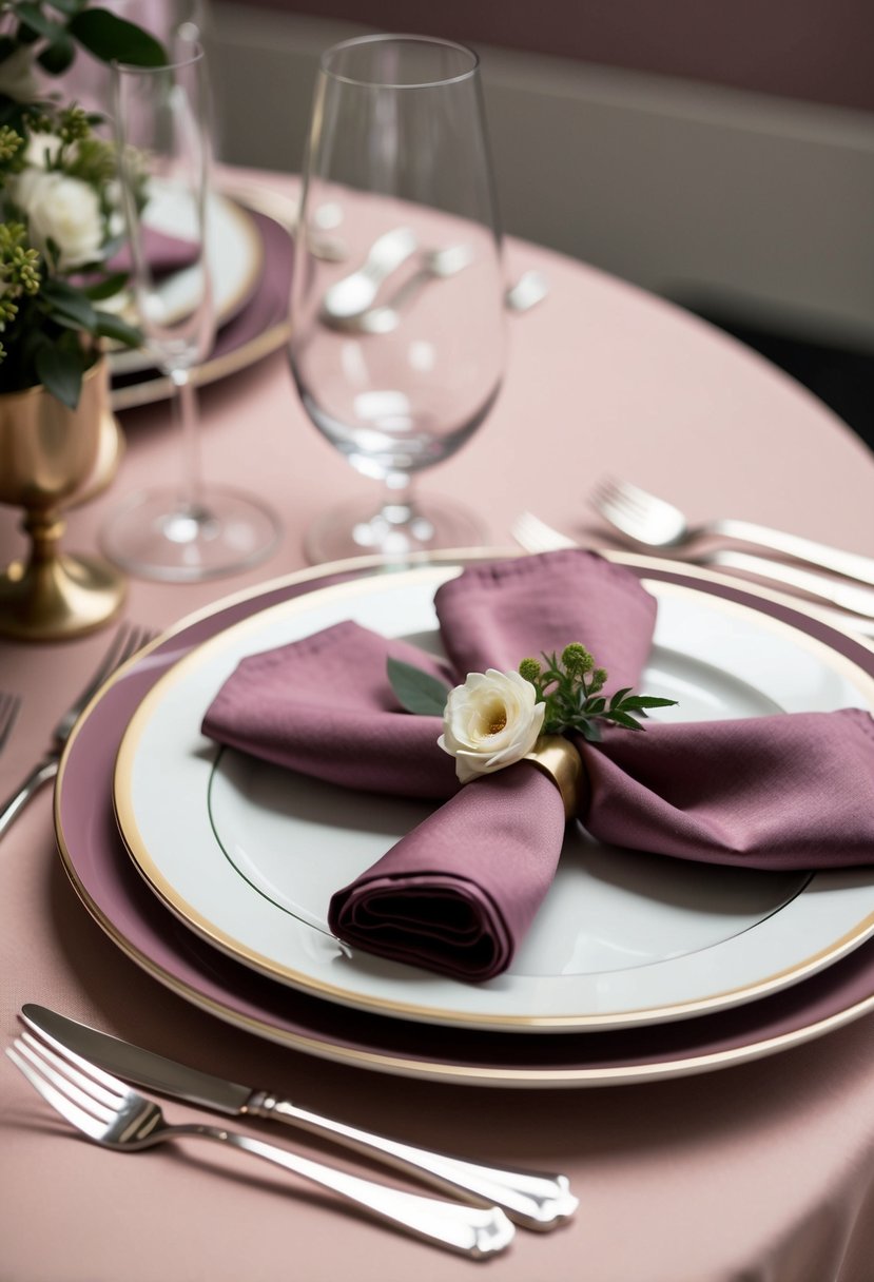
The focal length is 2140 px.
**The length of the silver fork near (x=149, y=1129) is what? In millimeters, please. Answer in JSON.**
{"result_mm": 174}

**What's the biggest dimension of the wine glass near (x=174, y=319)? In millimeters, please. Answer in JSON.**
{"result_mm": 258}

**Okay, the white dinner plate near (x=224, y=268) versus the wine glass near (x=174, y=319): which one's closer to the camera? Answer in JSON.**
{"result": "wine glass"}

